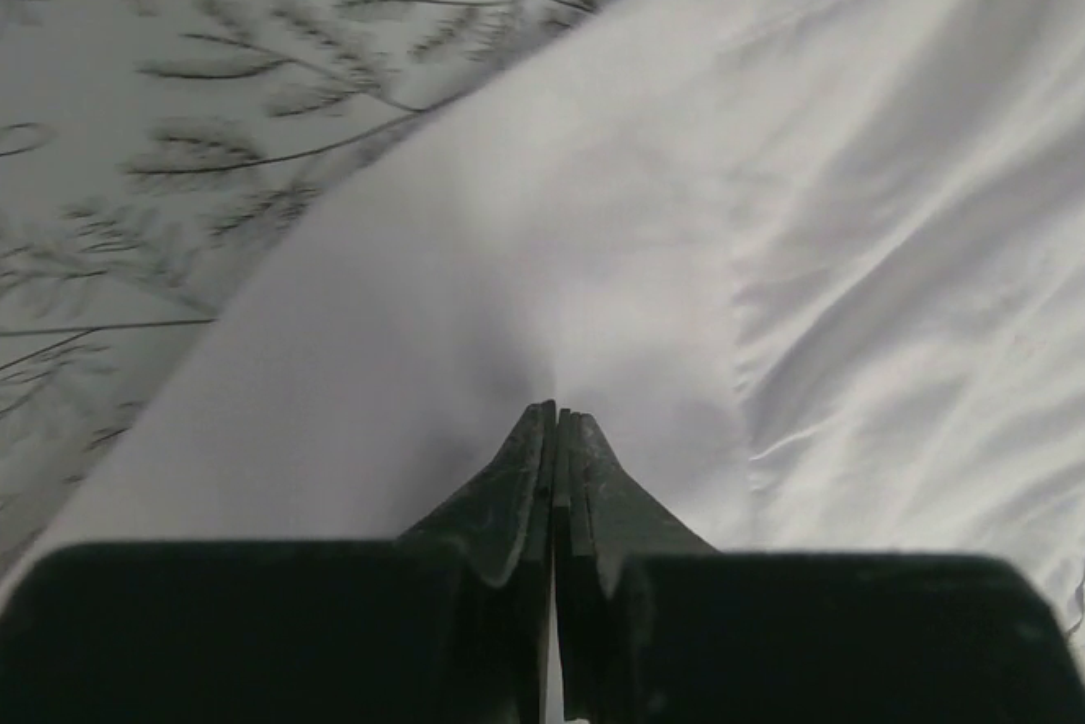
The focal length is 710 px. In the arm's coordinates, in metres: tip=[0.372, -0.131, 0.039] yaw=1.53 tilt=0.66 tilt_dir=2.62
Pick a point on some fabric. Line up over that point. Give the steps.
Fabric: at (852, 241)
Where the gripper would land: (530, 387)
Gap right in the picture ≈ 0.093 m
Gap up in the picture ≈ 0.031 m
Picture right, in the arm's axes = (cos(yaw), sin(yaw)) = (cos(1.53), sin(1.53)) = (0.041, 0.999)
Picture up, in the arm's axes = (-sin(yaw), cos(yaw)) = (-0.999, 0.041)
Move = gap right * picture right + gap up * picture up = 0.093 * (0.041, 0.999) + 0.031 * (-0.999, 0.041) = (-0.027, 0.094) m
Goal = tip + move = (0.372, -0.131) + (-0.027, 0.094) = (0.345, -0.037) m
Distance to move = sqrt((-0.027)^2 + 0.094^2) = 0.098 m
Lined up before moving (within 0.02 m)? 0.098 >= 0.02, so no
